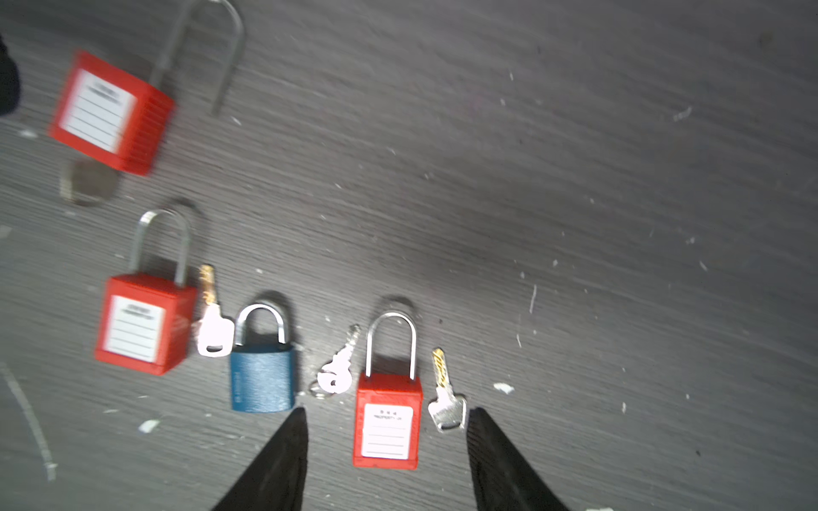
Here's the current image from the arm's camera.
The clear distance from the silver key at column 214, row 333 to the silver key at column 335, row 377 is 0.056 m.
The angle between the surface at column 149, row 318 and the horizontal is 1°.
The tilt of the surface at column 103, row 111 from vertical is 88°.
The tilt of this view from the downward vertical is 7°.
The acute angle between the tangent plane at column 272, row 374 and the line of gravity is 84°.
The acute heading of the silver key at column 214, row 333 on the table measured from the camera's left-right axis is 87°.
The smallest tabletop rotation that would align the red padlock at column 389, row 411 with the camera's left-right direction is 86°.
